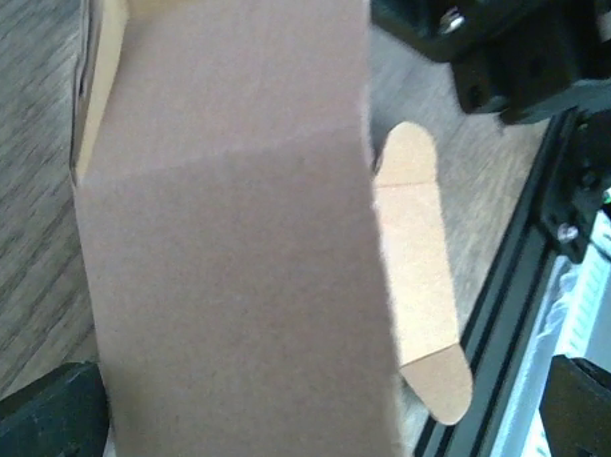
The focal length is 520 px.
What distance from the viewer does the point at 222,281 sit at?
80 millimetres

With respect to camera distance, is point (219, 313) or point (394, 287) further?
point (394, 287)

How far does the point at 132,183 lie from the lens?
0.08 metres

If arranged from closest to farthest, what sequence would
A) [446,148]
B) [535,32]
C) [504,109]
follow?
1. [535,32]
2. [504,109]
3. [446,148]

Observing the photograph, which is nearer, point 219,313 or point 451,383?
point 219,313

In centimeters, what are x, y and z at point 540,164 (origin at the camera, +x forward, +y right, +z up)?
(41.1, 18.9, 5.1)

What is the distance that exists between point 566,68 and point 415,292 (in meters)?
0.19

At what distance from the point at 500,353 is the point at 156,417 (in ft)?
1.06

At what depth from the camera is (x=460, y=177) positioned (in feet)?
1.18

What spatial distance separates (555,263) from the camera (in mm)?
409

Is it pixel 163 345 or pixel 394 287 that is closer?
pixel 163 345

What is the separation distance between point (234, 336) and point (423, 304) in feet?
0.84

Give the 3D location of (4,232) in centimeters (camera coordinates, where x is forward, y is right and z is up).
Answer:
(20.4, -11.6, -0.1)

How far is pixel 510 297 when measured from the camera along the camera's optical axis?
37.6 cm

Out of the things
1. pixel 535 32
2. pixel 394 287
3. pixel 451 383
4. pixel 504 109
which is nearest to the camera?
pixel 535 32

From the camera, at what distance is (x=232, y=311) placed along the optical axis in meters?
0.08

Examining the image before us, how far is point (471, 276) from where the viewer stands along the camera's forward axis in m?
0.36

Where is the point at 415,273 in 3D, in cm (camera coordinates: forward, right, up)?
(32.1, 6.8, -2.8)

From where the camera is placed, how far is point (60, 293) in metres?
0.21

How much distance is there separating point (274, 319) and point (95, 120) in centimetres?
4.7

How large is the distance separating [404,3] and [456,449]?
27.9 cm

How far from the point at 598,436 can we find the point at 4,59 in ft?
0.76

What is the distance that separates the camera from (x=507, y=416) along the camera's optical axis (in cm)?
36.1
